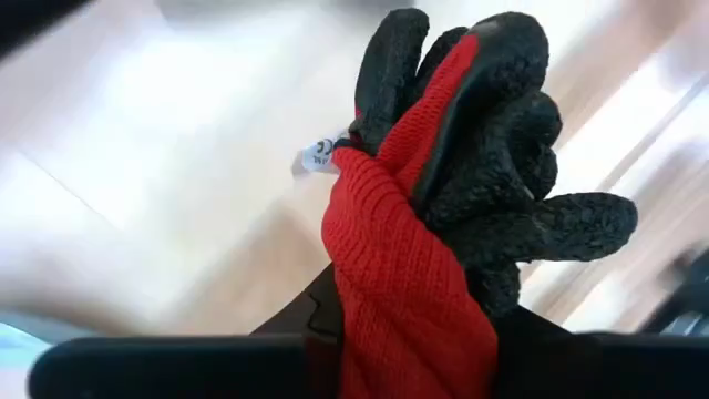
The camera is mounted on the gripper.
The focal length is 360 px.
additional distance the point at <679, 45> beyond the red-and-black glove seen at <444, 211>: 0.20 m
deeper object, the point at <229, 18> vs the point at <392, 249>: The point at <229, 18>
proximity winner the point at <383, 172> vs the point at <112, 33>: The point at <383, 172>
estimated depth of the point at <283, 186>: 0.20 m
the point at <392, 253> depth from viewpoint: 0.07 m
